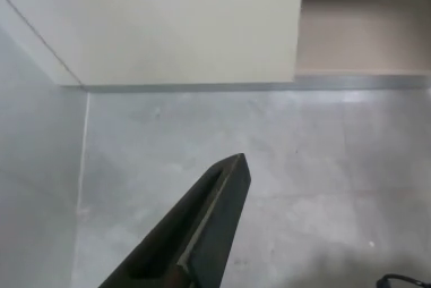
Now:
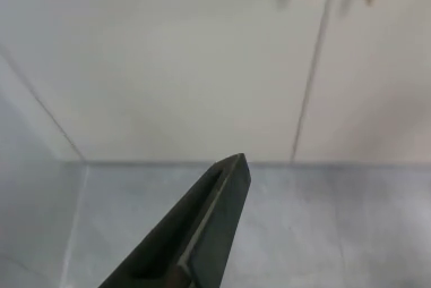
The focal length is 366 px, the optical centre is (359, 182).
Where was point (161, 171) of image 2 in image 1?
[163, 97]
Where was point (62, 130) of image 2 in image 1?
[52, 50]
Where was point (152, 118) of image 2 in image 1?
[141, 32]
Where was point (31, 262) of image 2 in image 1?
[43, 185]
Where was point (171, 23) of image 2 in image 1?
out of view
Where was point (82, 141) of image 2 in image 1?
[75, 62]
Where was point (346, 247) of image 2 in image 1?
[356, 170]
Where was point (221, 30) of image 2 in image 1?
out of view
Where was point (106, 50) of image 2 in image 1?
out of view
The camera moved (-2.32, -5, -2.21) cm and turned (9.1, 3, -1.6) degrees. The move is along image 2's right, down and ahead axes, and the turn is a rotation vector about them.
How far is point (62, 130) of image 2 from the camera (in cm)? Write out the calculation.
In image 1: (52, 50)
Lens distortion: too large to triangulate
Depth by eye ≈ 60.4 cm
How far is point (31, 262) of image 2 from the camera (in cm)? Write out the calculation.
In image 1: (43, 185)
Lens distortion: too large to triangulate
Depth by eye ≈ 59.1 cm
